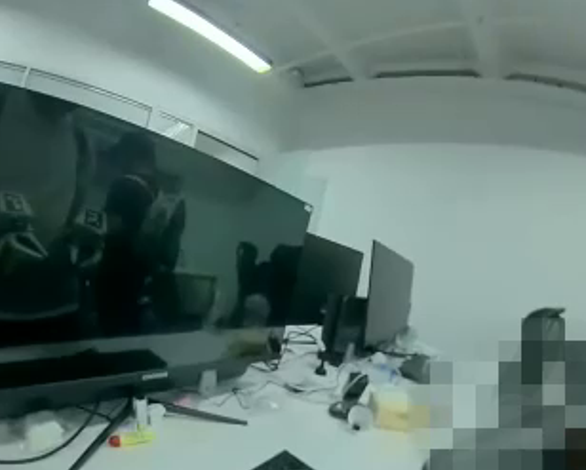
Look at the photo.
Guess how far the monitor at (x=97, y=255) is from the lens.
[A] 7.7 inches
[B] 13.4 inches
[B]

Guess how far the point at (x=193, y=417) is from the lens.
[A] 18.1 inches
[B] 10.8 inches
[A]

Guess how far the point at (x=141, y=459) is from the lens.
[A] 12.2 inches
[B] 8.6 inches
[A]

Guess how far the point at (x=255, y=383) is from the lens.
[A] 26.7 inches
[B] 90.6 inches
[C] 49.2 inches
[A]

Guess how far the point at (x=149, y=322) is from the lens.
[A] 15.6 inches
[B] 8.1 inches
[A]

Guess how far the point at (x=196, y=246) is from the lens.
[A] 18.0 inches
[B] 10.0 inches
[A]

